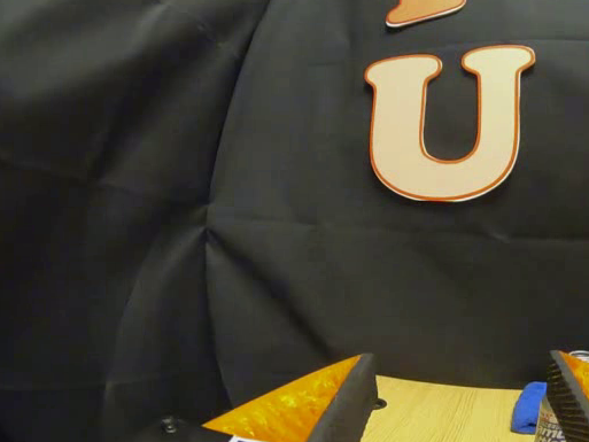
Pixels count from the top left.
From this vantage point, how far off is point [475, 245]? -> 549 mm
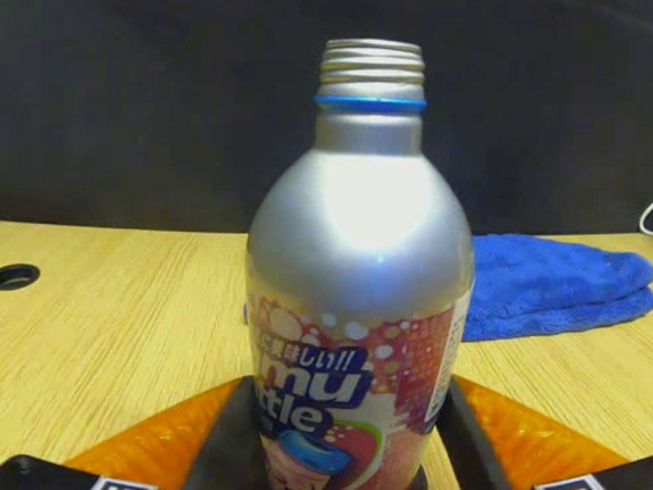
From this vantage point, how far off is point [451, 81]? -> 368 mm
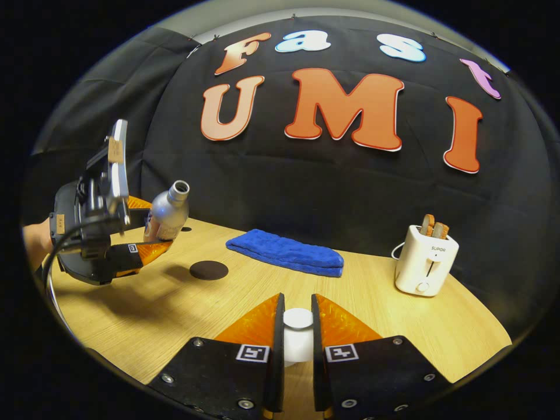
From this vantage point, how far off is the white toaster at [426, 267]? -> 304 mm
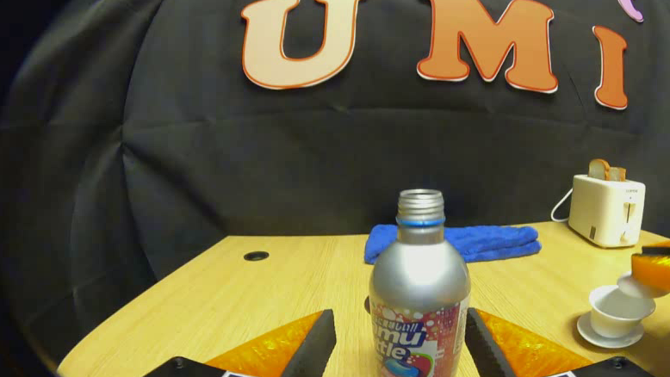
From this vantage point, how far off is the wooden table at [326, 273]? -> 434 mm
